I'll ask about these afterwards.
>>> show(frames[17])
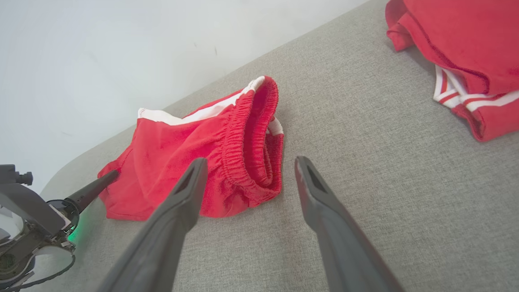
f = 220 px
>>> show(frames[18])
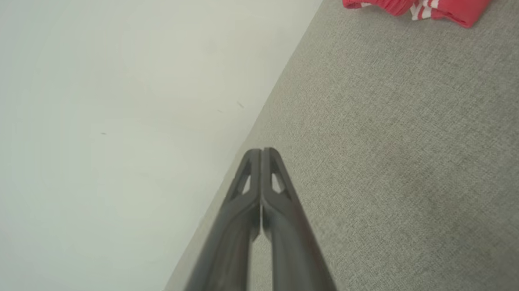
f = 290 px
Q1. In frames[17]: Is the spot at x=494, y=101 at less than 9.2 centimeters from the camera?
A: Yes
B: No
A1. B

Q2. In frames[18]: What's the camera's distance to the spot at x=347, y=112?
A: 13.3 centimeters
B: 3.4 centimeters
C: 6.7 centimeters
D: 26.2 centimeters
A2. D

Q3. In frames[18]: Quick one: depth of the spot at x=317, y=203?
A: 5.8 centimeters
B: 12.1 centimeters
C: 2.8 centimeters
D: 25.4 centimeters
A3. D

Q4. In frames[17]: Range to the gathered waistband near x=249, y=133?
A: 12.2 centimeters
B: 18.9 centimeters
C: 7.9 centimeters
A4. B

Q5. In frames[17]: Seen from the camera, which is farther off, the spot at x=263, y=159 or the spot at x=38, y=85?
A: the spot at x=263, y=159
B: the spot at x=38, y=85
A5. B

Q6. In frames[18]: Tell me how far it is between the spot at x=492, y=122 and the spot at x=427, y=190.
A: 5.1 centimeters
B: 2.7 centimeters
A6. A

